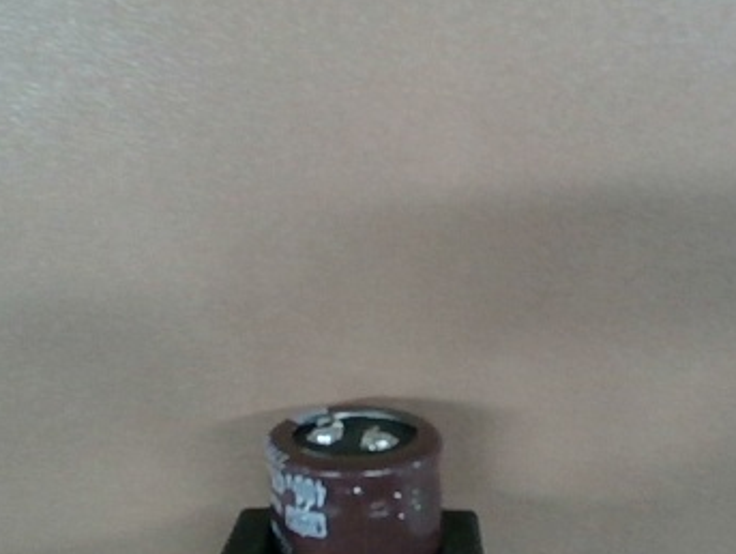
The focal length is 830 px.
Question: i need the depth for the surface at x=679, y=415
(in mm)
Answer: 165 mm

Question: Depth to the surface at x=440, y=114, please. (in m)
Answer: 0.156 m

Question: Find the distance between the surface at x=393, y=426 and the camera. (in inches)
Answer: 5.8 in

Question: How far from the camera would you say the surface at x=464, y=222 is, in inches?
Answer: 6.3 in

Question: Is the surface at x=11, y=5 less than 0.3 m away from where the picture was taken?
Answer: yes

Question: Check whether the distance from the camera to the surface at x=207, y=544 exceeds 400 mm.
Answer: no

